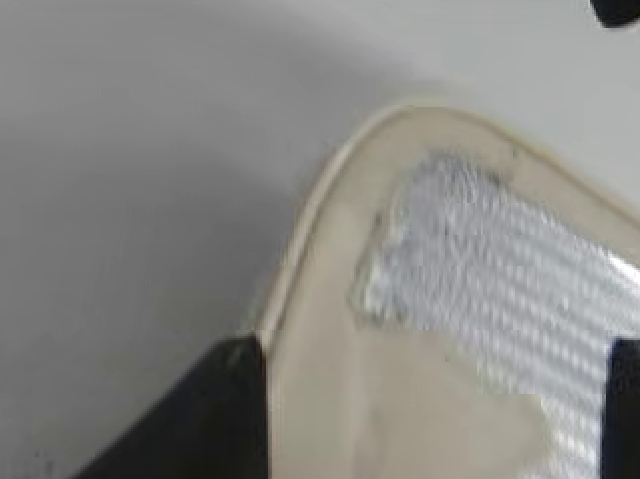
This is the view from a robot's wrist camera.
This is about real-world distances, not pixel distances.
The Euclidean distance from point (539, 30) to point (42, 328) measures 0.253 m.
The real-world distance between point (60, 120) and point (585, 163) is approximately 0.213 m.
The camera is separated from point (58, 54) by 0.395 m.
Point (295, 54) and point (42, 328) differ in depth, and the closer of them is point (42, 328).
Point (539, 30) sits 0.444 m from the camera.
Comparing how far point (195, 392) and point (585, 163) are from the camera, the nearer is point (195, 392).
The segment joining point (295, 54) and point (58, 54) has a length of 0.094 m.
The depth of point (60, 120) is 0.380 m.
